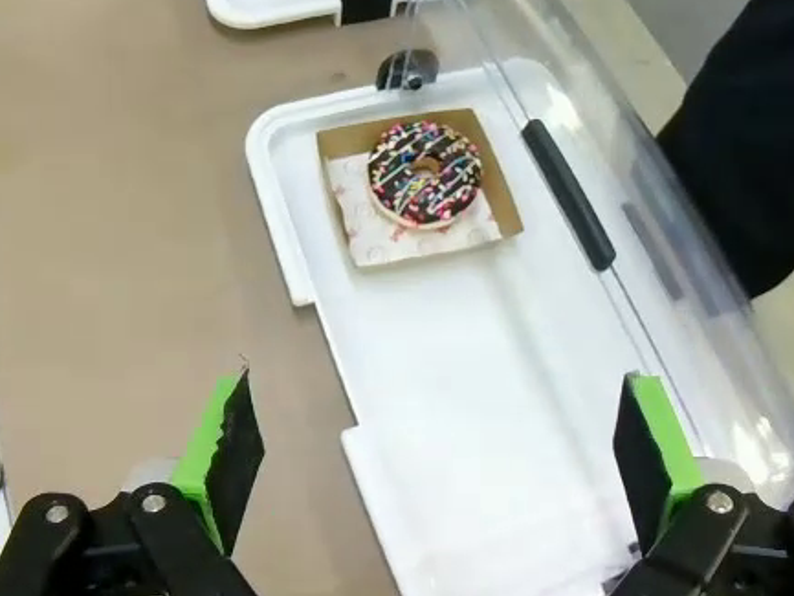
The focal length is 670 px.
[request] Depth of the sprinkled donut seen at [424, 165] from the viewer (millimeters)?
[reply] Approx. 534 mm
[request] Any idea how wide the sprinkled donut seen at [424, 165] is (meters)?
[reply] Approx. 0.090 m
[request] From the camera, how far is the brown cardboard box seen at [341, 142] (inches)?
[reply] Approx. 21.7 in
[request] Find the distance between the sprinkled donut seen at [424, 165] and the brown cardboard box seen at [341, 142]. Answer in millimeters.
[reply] Approx. 74 mm
